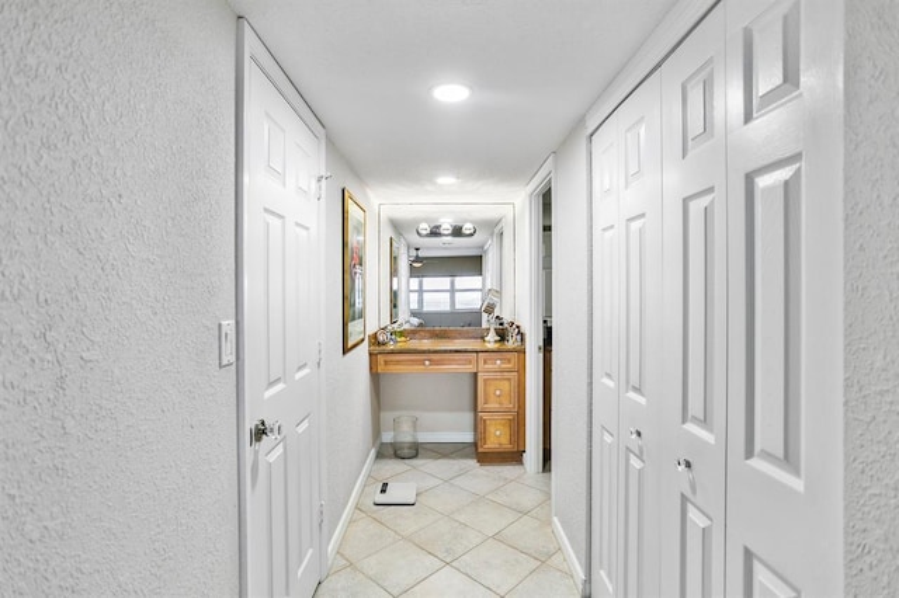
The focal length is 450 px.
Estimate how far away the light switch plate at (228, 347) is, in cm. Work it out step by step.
Endpoints: (227, 320), (227, 366)
Real span ≈ 12.7 cm
Span in the image = 366 − 320 = 46 px
Distance from the camera = focal length × real span / span in the image = 450 × 12.7 / 46 = 124.2 cm
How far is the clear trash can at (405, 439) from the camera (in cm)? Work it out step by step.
Endpoints: (405, 414), (405, 459)
Real span ≈ 37.2 cm
Span in the image = 459 − 414 = 45 px
Distance from the camera = focal length × real span / span in the image = 450 × 37.2 / 45 = 372.0 cm
